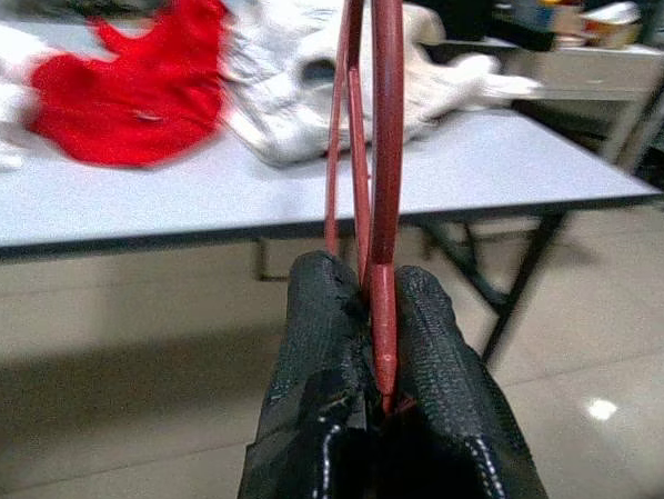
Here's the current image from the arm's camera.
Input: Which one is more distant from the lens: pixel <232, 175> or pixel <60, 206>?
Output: pixel <232, 175>
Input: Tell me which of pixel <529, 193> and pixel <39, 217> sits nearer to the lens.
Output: pixel <39, 217>
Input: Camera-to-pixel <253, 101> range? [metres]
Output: about 0.50 m
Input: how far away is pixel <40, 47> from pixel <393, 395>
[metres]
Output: about 0.71 m
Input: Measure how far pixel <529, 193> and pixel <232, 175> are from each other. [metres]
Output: about 0.31 m
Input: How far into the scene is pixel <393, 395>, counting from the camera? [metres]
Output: about 0.07 m
